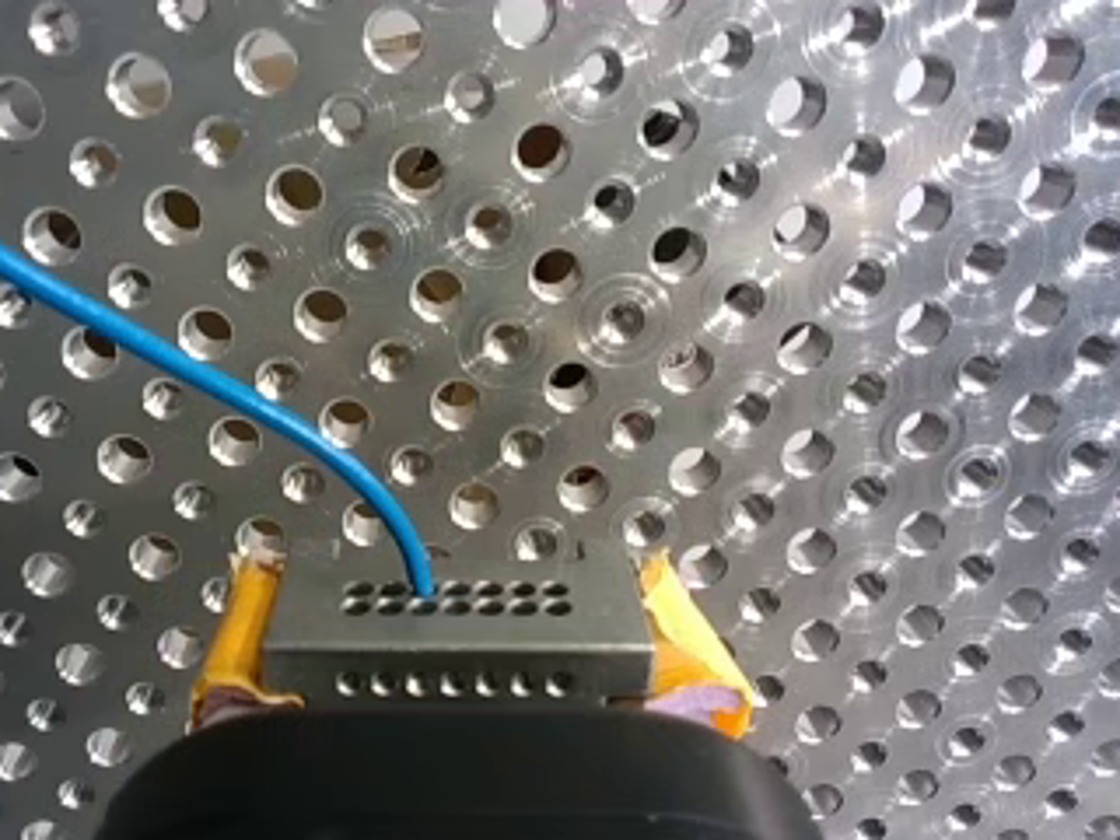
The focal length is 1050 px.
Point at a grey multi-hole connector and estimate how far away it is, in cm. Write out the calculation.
Position in the image: (530, 635)
Edges: (270, 627), (644, 622)
Span in the image = √((644 − 270)² + (627 − 622)²) = 374 px
Physical span ≈ 4.0 cm
Distance = focal length × physical span / span in the image = 1050 × 4.0 / 374 = 11.2 cm
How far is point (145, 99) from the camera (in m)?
0.17
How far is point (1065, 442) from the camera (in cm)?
19.0
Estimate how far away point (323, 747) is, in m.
0.08
